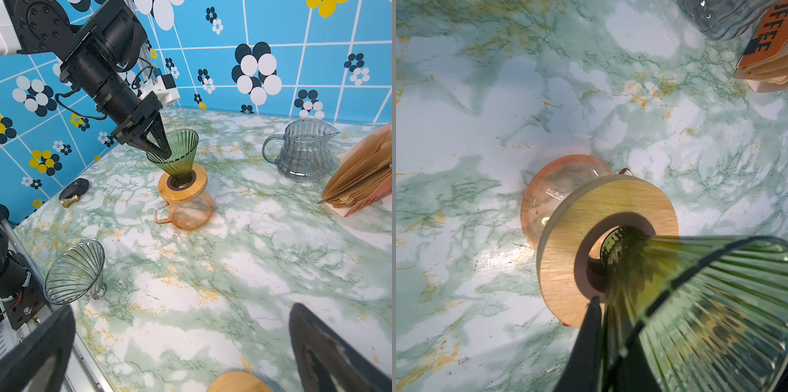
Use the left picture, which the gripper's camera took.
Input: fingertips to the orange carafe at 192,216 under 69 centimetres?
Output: Yes
